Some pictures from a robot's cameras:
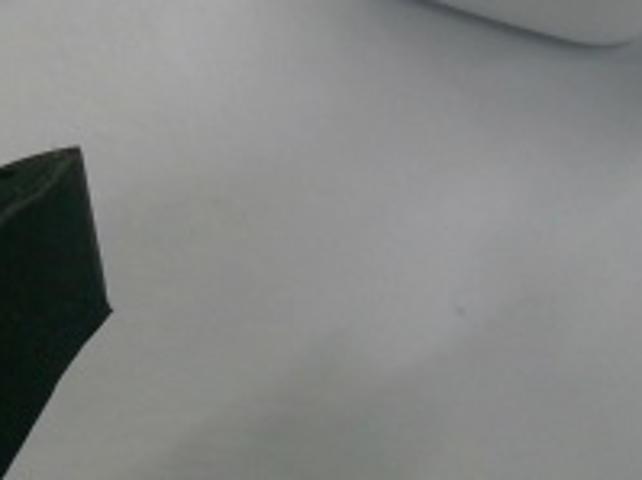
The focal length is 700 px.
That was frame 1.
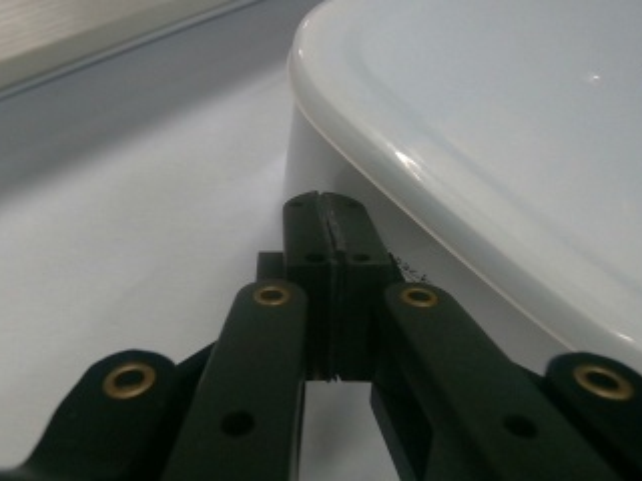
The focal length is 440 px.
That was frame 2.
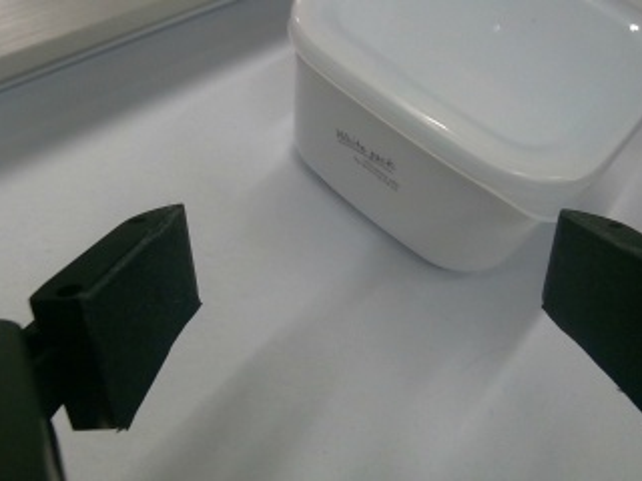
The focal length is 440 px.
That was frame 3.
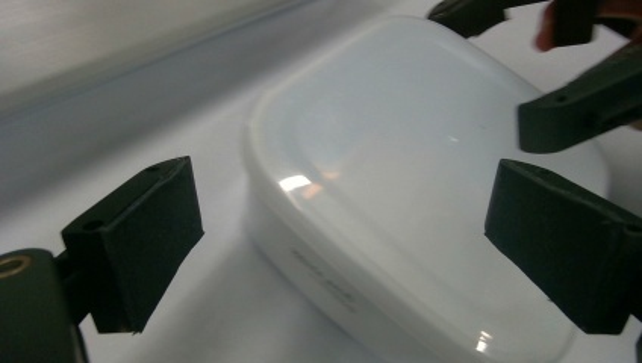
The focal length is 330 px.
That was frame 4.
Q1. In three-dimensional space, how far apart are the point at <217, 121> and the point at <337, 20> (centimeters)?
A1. around 13.7 cm

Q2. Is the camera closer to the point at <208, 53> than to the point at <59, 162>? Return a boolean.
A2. false

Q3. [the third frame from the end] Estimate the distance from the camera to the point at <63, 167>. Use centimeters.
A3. around 14.4 cm

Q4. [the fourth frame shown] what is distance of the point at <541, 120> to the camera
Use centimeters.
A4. around 11.2 cm

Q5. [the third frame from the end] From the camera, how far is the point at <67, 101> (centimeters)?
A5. around 15.9 cm

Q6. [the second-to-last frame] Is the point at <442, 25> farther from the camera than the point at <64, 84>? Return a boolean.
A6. false

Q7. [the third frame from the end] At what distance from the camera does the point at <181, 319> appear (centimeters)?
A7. around 12.4 cm

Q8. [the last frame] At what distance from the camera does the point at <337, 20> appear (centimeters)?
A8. around 25.2 cm

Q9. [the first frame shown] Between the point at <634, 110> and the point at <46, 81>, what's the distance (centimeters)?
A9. around 15.5 cm

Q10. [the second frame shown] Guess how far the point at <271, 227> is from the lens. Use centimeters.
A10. around 14.6 cm

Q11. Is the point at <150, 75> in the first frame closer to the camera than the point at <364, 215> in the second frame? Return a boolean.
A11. false

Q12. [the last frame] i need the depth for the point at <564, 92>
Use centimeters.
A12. around 10.8 cm

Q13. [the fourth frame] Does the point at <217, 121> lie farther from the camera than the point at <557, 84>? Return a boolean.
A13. false

